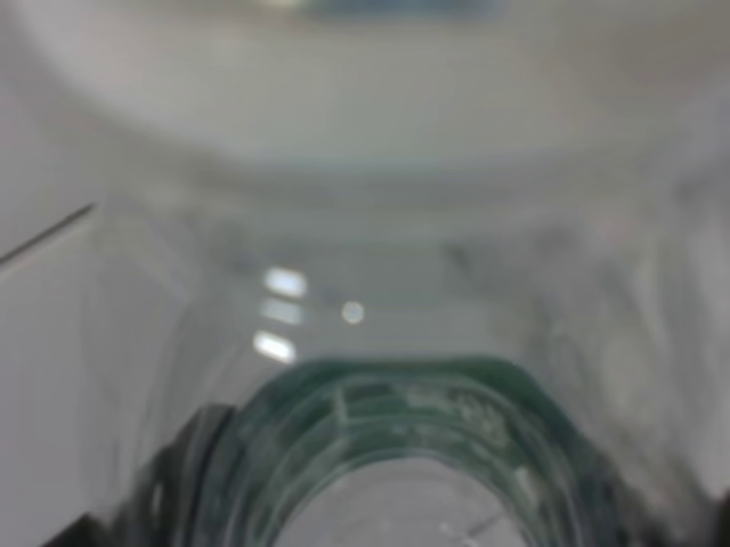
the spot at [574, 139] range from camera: 24 cm
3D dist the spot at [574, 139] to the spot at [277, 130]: 10 cm
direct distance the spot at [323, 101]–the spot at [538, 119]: 7 cm
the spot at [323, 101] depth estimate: 24 cm
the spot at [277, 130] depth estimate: 23 cm
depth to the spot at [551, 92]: 24 cm
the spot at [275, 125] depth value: 23 cm
